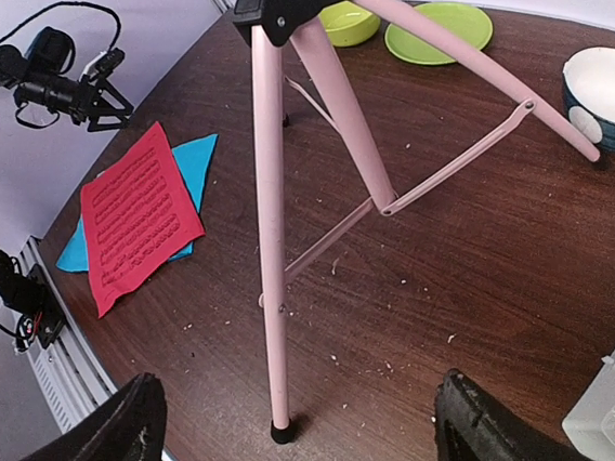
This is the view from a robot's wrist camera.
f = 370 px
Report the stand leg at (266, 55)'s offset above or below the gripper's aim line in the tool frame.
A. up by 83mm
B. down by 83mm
A. up by 83mm
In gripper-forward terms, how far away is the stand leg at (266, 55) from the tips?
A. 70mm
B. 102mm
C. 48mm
B. 102mm
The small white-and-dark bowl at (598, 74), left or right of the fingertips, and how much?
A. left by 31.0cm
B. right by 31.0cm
B. right by 31.0cm
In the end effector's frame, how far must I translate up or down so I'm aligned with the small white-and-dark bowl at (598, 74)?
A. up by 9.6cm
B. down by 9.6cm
A. up by 9.6cm
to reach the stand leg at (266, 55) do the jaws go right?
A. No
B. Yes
A. No
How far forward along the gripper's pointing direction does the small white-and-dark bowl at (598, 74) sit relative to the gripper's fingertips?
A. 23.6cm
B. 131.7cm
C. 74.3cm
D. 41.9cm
A. 23.6cm
